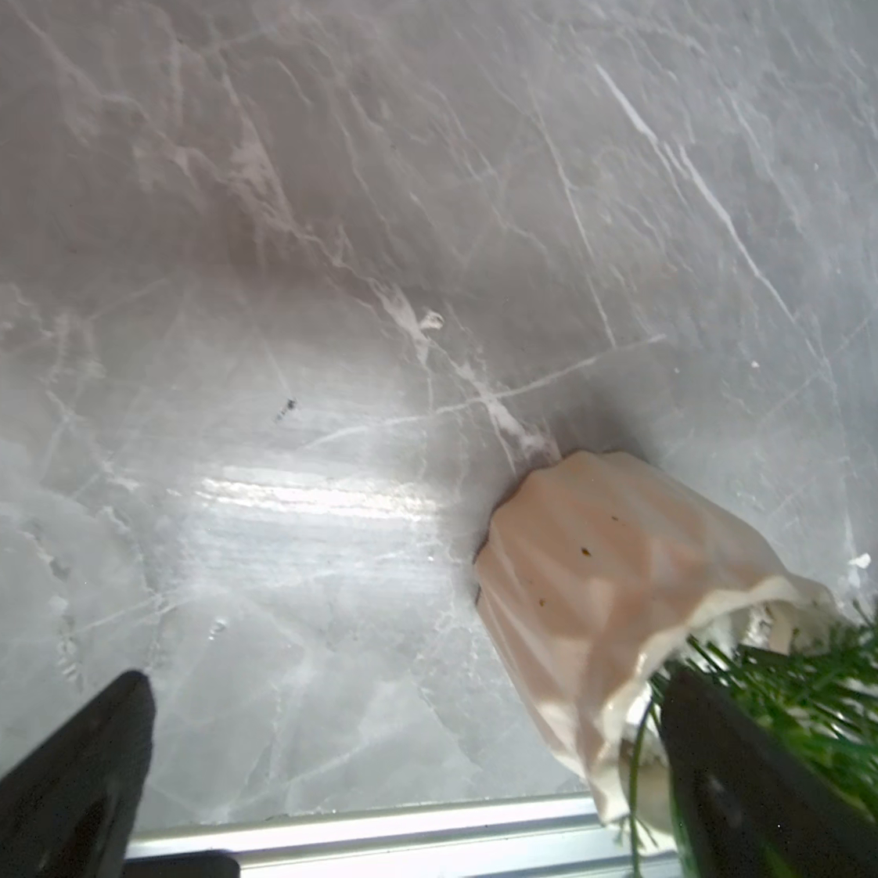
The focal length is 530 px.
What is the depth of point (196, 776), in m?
0.200
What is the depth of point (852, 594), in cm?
26.1
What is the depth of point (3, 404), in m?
0.153
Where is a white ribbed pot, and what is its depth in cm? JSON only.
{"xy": [612, 563], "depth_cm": 14.7}
